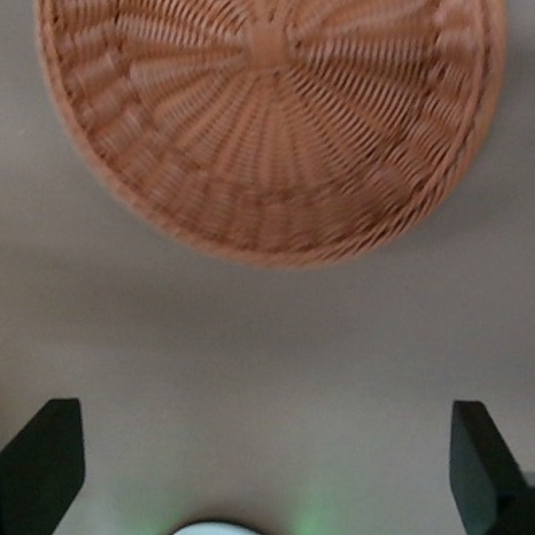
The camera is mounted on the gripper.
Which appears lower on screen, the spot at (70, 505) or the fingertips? the spot at (70, 505)
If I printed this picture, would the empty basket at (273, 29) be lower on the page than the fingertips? no
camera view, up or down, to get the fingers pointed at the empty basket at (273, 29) up
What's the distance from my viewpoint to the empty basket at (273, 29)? roughly 0.418 metres
